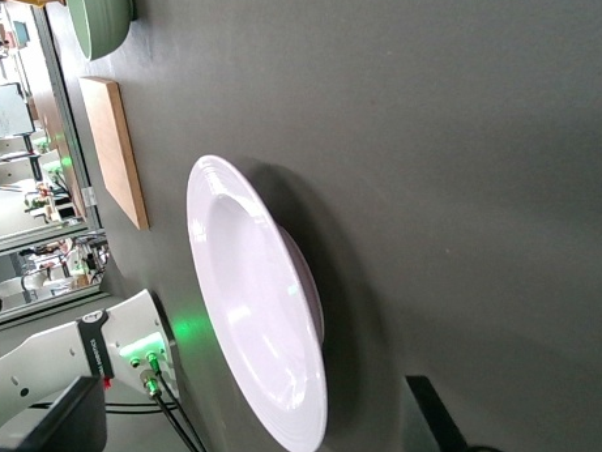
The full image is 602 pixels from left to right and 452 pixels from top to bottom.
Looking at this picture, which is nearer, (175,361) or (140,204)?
(140,204)

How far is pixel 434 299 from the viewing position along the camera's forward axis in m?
0.227

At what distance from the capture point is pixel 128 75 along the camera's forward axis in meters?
0.643

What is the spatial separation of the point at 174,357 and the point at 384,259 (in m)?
0.746

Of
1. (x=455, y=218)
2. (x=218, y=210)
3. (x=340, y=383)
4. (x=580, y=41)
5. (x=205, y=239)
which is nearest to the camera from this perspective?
(x=580, y=41)

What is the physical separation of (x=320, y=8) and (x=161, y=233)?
21.58 inches

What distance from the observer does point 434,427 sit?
0.121 metres

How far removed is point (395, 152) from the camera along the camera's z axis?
22.3 centimetres

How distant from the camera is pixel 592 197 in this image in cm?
15.1

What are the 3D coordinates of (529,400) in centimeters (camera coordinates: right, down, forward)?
(8.6, 6.5, 19.4)

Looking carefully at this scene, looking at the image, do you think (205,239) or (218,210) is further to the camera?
(205,239)

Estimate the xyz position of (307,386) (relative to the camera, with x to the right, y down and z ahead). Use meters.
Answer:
(0.003, 0.095, 0.303)

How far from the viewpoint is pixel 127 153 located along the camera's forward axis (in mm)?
762

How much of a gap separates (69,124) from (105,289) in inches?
30.70

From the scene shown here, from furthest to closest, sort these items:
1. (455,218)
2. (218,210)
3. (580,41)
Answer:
1. (218,210)
2. (455,218)
3. (580,41)

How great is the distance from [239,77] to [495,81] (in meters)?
0.211

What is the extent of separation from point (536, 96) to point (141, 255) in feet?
2.909

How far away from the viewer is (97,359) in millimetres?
875

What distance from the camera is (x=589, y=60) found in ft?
0.461

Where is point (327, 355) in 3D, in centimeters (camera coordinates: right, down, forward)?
(1.7, 8.7, 34.1)

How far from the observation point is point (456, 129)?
0.189m

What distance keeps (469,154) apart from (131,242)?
3.108ft

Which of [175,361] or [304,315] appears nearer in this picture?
[304,315]
